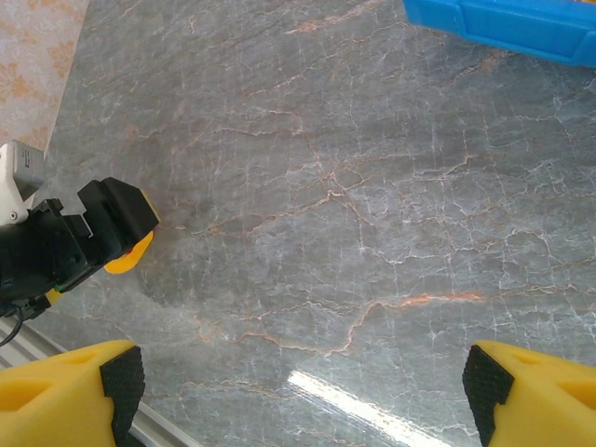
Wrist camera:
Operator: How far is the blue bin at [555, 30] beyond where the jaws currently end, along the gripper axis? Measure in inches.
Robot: 6.3 inches
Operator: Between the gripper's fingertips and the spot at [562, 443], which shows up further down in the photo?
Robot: the spot at [562, 443]
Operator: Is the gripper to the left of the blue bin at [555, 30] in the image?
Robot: yes
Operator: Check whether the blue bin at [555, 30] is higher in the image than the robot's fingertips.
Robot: yes
